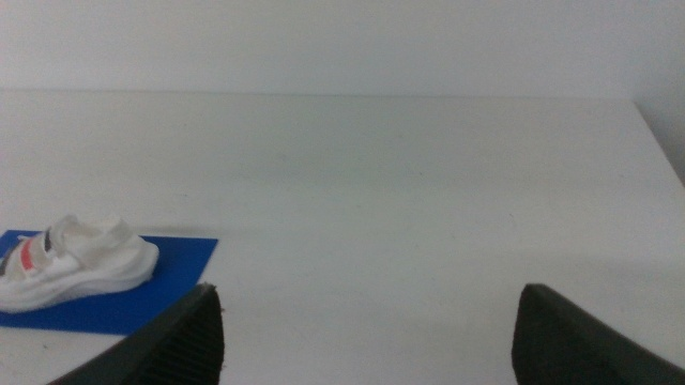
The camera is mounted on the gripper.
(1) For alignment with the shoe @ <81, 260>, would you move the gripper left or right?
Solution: left
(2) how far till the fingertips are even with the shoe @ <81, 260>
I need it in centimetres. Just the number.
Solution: 21.1
